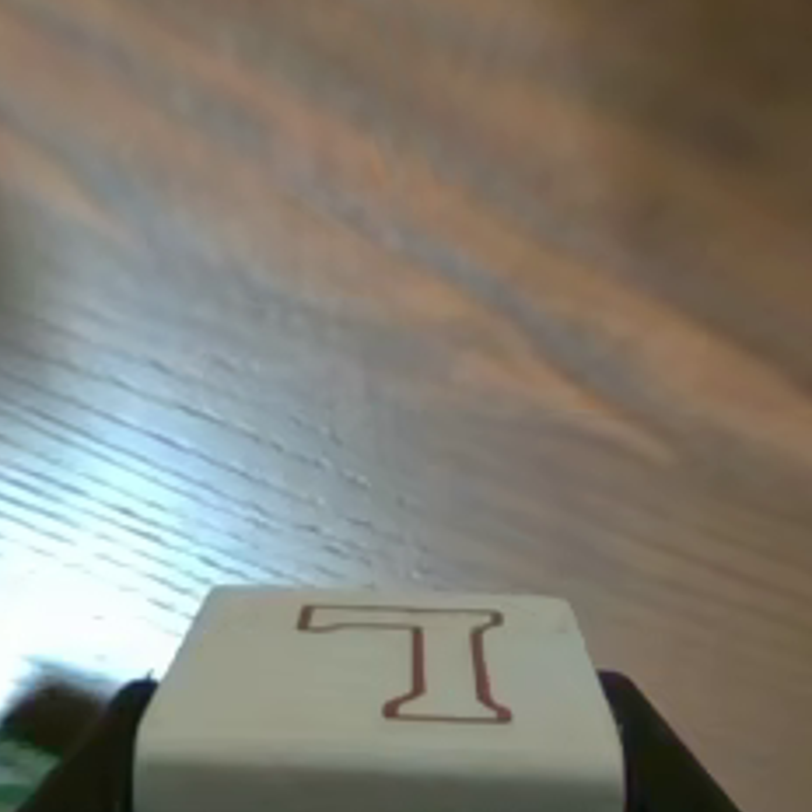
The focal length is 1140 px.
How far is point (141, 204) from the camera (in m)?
0.194
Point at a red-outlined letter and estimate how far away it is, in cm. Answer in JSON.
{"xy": [453, 694], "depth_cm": 7.5}
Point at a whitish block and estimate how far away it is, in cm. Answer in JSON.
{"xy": [383, 792], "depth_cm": 6.8}
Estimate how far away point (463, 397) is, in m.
0.196
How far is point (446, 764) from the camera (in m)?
0.068
